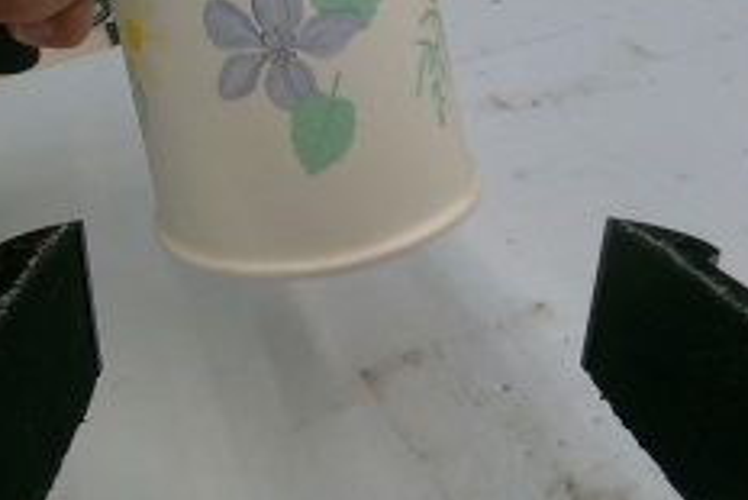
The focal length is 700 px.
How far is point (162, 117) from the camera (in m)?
0.131
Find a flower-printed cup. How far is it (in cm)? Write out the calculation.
Pixel: (314, 166)
Edge pixels: (139, 117), (446, 55)
Size in the image = sqrt((446 - 139)^2 + (117 - 55)^2) = 313 px
Actual size: about 5.9 cm
Depth = focal length * actual size / size in the image = 700 * 5.9 / 313 = 13.2 cm
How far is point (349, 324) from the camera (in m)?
0.257
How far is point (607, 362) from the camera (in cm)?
10.4
